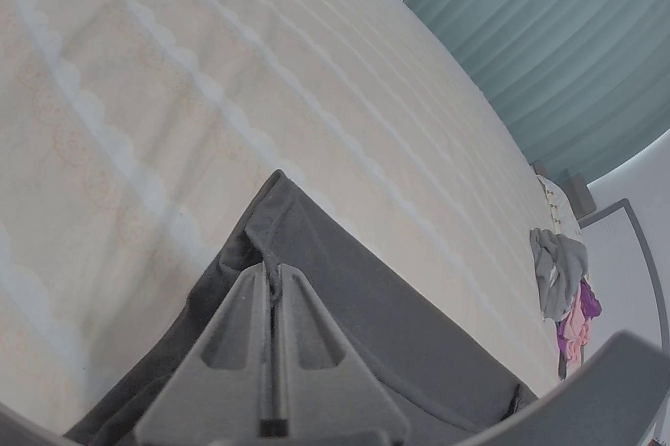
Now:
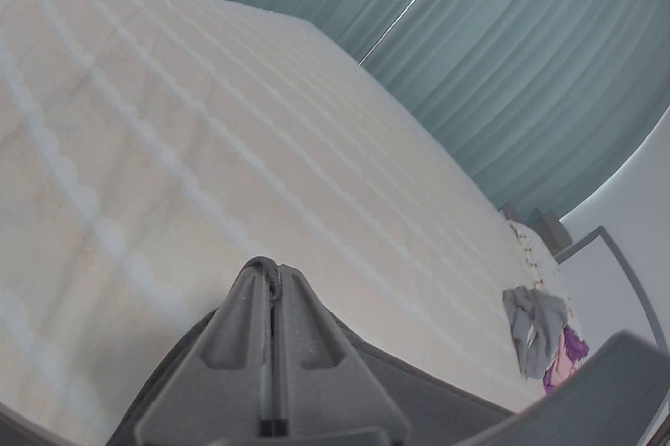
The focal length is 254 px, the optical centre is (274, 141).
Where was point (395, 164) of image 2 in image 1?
[438, 88]
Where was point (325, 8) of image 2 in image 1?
out of view
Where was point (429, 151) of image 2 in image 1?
[468, 90]
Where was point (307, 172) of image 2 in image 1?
[366, 72]
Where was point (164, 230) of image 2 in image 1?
[257, 89]
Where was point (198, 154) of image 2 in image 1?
[276, 39]
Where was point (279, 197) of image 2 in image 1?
[346, 85]
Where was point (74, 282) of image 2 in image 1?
[182, 120]
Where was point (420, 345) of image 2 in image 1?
[465, 239]
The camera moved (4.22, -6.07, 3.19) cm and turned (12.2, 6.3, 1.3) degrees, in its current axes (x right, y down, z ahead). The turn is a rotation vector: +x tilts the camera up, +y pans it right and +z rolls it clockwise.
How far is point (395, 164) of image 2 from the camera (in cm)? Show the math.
In image 1: (438, 88)
Lens distortion: too large to triangulate
Depth by eye ≈ 50.4 cm
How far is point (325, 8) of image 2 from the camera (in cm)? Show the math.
In image 1: out of view, so can't triangulate
Depth by eye ≈ 141.4 cm
